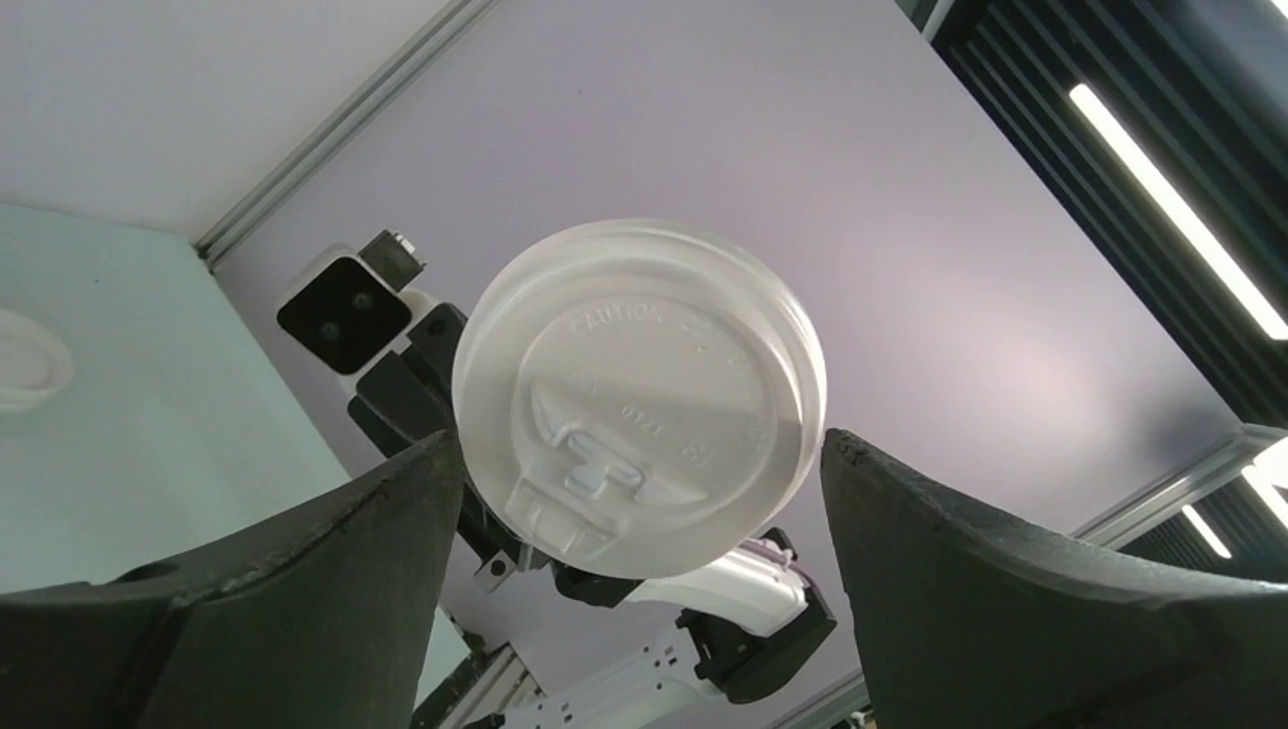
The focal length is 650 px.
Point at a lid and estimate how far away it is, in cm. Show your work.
Position in the image: (641, 380)
Edges: (453, 399), (823, 399)
Span in the image = 823 - 453 = 370 px
True span ~ 8.0 cm
Distance = focal length * true span / span in the image = 650 * 8.0 / 370 = 14.1 cm
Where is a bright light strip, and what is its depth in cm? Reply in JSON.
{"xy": [1142, 167], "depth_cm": 241.1}
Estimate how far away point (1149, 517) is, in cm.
75.1
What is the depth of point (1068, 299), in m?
0.773
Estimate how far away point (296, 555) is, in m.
0.080
